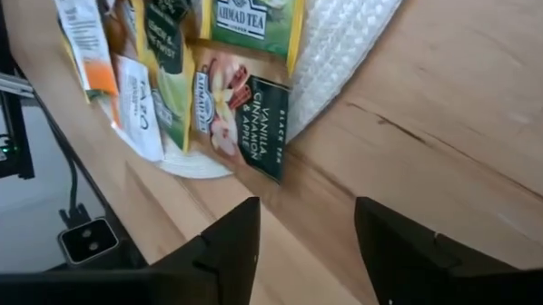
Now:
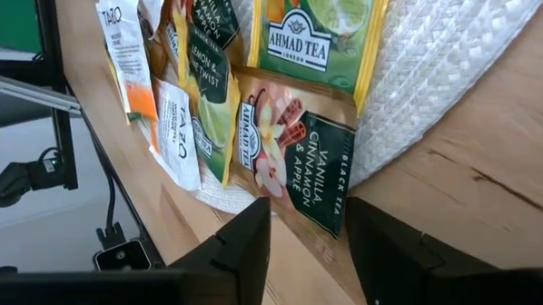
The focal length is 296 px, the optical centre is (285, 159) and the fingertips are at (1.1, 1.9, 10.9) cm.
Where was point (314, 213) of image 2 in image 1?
[261, 165]
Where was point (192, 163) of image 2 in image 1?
[154, 134]
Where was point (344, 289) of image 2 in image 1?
[289, 228]
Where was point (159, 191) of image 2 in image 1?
[124, 169]
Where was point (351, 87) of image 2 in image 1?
[285, 52]
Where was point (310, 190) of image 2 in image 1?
[257, 144]
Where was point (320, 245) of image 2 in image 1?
[268, 193]
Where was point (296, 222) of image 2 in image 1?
[247, 176]
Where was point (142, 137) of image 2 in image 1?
[103, 114]
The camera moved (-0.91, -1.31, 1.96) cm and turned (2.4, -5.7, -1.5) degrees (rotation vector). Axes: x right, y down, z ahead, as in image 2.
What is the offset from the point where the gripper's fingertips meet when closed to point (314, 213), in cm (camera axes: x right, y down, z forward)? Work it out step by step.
In image 1: (261, 165)
Lens distortion: small
Without the rotation = (261, 165) rotated by (-2.4, 5.7, 1.5) degrees = (290, 177)
Shift in y = 177 − 213 = -36 px
Pixels from centre = 177 − 159 = 18 px
Depth = (focal length × move down − pixels from centre × move ahead) ÷ shift = (296 × (-1.31) − 18 × 1.96) ÷ (-36) = (-387.76 − 35.28) ÷ (-36) = -423.04 ÷ (-36) = 11.8 cm
Right of the camera = (x − centre x) × depth ÷ focal length = (314 − 285) × 11.8 ÷ 296 = 1.2 cm
Down from the camera = (y − centre y) × depth ÷ focal length = (213 − 159) × 11.8 ÷ 296 = 2.2 cm
From the fingertips = (right, down, depth) − fingertips = (1.2, 2.2, 11.8) − (1.1, 1.9, 10.9) = (0.1, 0.3, 0.9) cm
If I closed now, would that point be between the fingertips? maybe
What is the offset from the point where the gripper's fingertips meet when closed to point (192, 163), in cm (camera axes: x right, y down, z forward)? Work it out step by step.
In image 1: (154, 134)
Lens distortion: small
Without the rotation = (154, 134) rotated by (-2.4, 5.7, 1.5) degrees = (189, 144)
Shift in y = 144 − 163 = -19 px
Pixels from centre = 144 − 159 = -15 px
Depth = (focal length × move down − pixels from centre × move ahead) ÷ shift = (296 × (-1.31) − (-15) × 1.96) ÷ (-19) = (-387.76 − (-29.4)) ÷ (-19) = -358.36 ÷ (-19) = 18.9 cm
Right of the camera = (x − centre x) × depth ÷ focal length = (192 − 285) × 18.9 ÷ 296 = -5.9 cm
Down from the camera = (y − centre y) × depth ÷ focal length = (163 − 159) × 18.9 ÷ 296 = 0.3 cm
From the fingertips = (right, down, depth) − fingertips = (-5.9, 0.3, 18.9) − (1.1, 1.9, 10.9) = (-7.0, -1.6, 8.0) cm
If I closed now, would that point be between the fingertips? no
